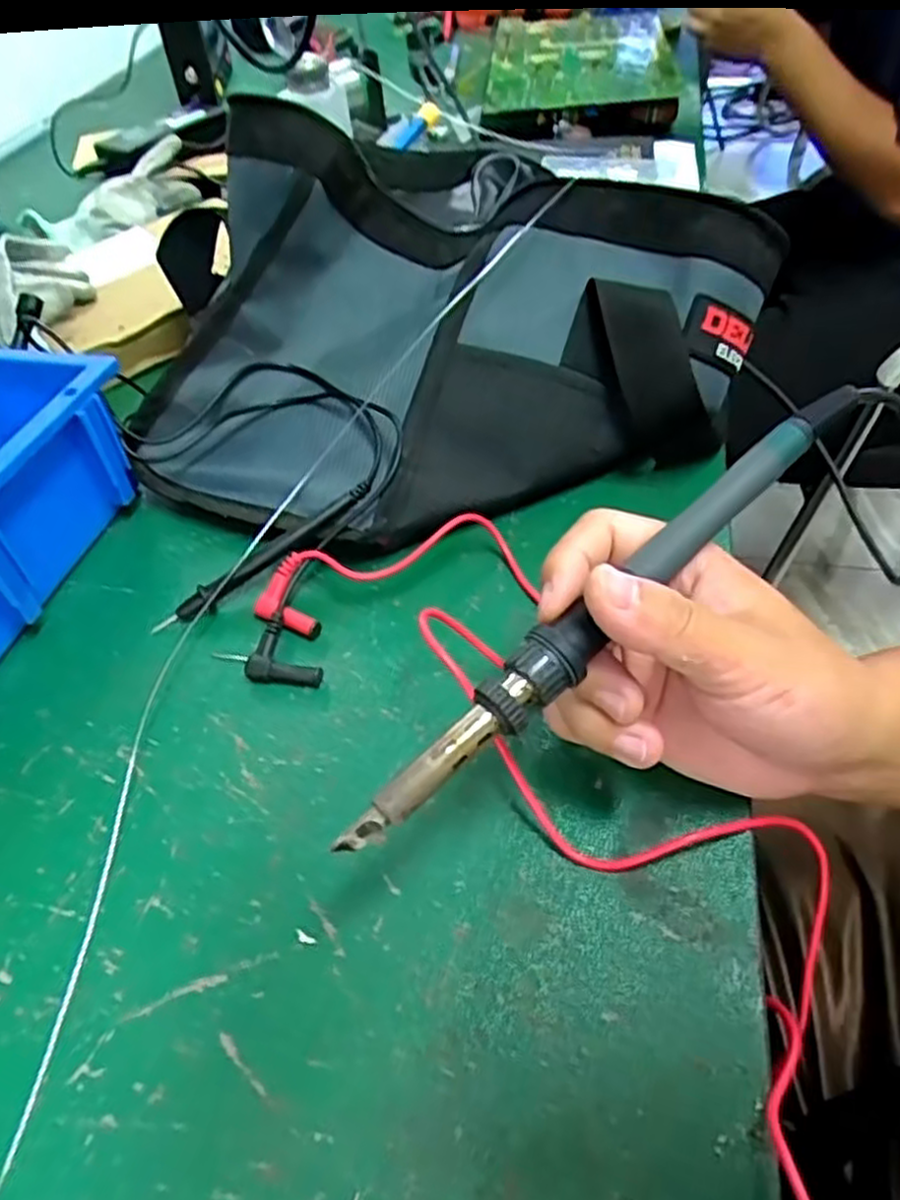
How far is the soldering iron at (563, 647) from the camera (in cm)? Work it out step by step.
Edges: (363, 847), (803, 410)
Real span across the view ≈ 20.6 cm
Span in the image = √((803 − 363)² + (847 − 410)²) = 620 px
Focal length ≈ 770 px
Depth = focal length × real span / span in the image = 770 × 20.6 / 620 = 25.6 cm
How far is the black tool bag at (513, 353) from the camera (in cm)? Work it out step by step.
Edges: (205, 311), (722, 428)
Real span across the view ≈ 28.5 cm
Span in the image = √((722 − 205)² + (428 − 311)²) = 530 px
Depth = focal length × real span / span in the image = 770 × 28.5 / 530 = 41.4 cm
